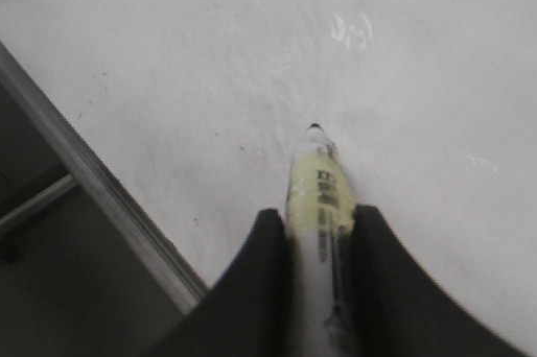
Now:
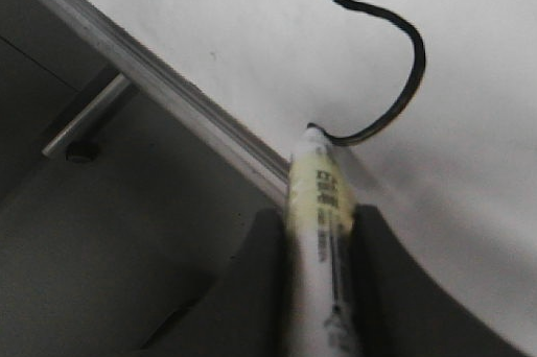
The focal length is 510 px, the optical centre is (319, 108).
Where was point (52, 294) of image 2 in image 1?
out of view
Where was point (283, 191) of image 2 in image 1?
out of view
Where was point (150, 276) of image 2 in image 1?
out of view
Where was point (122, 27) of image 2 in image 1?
[118, 179]
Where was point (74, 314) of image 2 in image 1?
out of view
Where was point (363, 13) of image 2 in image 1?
hidden
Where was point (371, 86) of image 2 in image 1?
hidden
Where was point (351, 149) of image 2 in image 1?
hidden
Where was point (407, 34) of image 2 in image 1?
hidden
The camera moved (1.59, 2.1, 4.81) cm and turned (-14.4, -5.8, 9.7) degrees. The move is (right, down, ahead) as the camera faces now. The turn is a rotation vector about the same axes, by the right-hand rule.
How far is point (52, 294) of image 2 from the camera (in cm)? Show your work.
Same point in image 1: out of view, so can't triangulate
Estimated depth: about 122.5 cm
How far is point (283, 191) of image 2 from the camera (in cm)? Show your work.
Same point in image 1: out of view, so can't triangulate
Estimated depth: about 21.0 cm
